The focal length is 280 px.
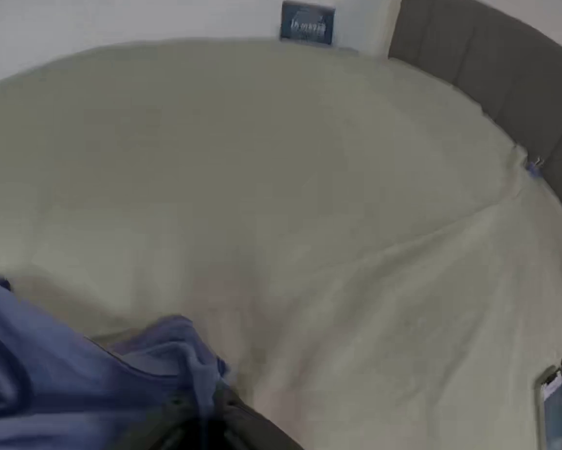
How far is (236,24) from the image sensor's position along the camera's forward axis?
72.4 centimetres

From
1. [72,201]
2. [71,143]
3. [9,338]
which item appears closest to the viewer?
[9,338]

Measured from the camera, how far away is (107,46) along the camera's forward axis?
0.613m

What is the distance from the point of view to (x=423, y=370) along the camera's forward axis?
149mm

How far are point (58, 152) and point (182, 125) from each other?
0.142 meters

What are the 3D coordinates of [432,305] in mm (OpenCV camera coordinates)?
(113, 52, 180)

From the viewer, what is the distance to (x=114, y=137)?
253mm

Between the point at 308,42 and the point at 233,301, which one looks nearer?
the point at 233,301

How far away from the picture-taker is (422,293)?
0.184m

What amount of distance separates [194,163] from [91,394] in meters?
0.195

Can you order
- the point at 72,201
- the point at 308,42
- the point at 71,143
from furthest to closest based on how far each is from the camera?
1. the point at 308,42
2. the point at 71,143
3. the point at 72,201

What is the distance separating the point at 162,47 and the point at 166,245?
0.731 metres

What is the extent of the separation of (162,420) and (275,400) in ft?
0.240

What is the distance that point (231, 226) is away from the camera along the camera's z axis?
0.190 m

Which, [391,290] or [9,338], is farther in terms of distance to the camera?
[391,290]

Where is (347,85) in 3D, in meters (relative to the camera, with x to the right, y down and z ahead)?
(0.125, -0.238, 0.444)

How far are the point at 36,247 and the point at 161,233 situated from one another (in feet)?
0.333

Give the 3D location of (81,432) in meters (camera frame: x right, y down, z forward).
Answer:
(-0.091, 0.100, 0.082)

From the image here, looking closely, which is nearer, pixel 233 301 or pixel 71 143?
pixel 233 301

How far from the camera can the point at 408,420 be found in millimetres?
128

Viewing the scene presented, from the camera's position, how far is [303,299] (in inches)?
6.45

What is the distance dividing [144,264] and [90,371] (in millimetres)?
75

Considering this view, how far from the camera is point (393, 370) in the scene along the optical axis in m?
0.146
